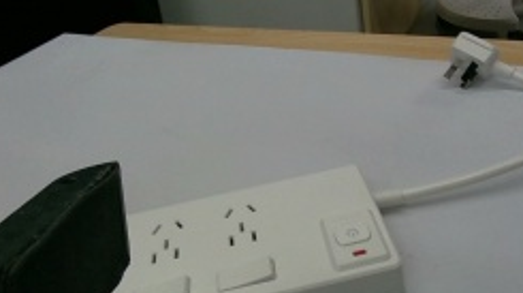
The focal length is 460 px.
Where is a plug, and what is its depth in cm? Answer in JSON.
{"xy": [474, 58], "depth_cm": 36.9}
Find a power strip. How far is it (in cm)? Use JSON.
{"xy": [263, 257], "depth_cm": 23.7}
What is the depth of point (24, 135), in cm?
45.5
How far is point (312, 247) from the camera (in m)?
0.241
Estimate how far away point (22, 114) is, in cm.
49.7
